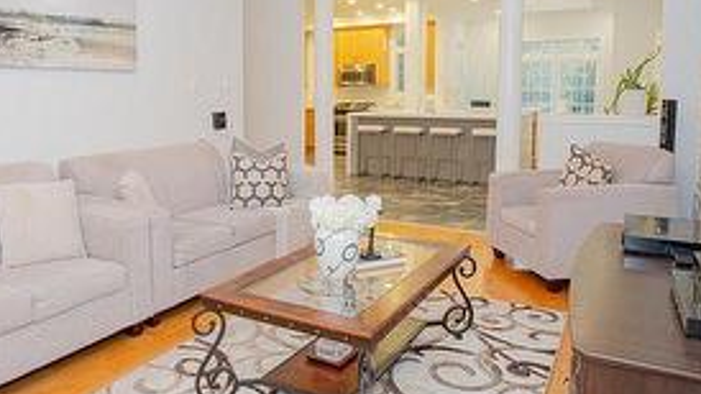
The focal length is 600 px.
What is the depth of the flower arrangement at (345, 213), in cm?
244.5
